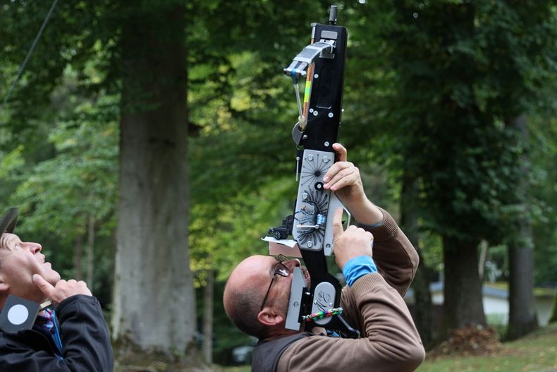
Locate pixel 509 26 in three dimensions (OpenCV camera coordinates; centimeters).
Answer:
(356, -246, 1172)

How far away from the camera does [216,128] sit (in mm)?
17125

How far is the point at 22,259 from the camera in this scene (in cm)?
309

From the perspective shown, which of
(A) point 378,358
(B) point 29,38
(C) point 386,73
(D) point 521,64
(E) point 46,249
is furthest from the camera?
(E) point 46,249

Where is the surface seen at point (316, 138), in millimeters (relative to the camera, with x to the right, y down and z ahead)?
(151, -185, 2980)

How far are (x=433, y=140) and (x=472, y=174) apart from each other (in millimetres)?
958

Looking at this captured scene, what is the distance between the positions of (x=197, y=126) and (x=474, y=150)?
5.06m

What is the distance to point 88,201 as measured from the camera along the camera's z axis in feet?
67.7

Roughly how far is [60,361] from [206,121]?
1528cm

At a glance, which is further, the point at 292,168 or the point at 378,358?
the point at 292,168

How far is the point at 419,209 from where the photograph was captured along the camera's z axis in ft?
46.2

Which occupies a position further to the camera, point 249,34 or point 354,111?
point 354,111

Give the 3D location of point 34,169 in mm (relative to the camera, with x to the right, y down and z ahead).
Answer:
(-6573, -438, 20500)

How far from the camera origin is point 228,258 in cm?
2506

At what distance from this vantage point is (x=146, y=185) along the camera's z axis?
35.1 ft

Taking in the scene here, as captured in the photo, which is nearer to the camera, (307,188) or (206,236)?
(307,188)

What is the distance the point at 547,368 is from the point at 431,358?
318 centimetres

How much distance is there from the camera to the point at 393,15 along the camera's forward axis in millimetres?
12062

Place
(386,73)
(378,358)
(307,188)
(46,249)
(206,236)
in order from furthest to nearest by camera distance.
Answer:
(46,249)
(206,236)
(386,73)
(307,188)
(378,358)

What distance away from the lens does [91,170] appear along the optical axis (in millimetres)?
19766

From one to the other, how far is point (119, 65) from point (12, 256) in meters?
7.47

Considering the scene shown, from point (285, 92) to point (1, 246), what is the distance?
1009cm

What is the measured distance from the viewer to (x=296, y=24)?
34.7 feet
